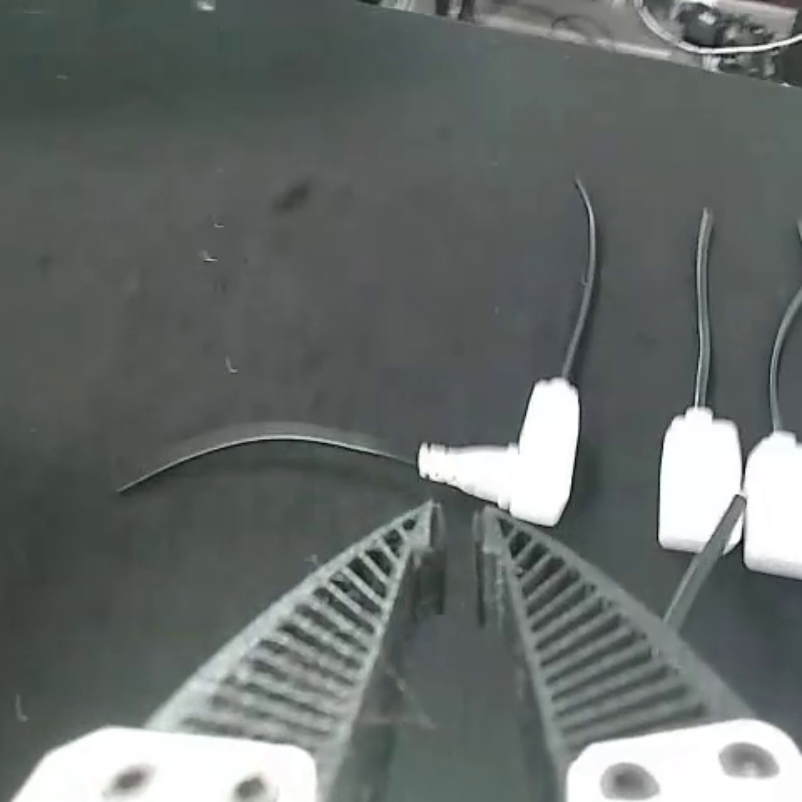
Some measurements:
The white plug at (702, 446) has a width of 3.1 cm.
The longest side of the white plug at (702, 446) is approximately 6.2 cm.
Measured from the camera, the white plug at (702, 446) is 30.8 cm away.
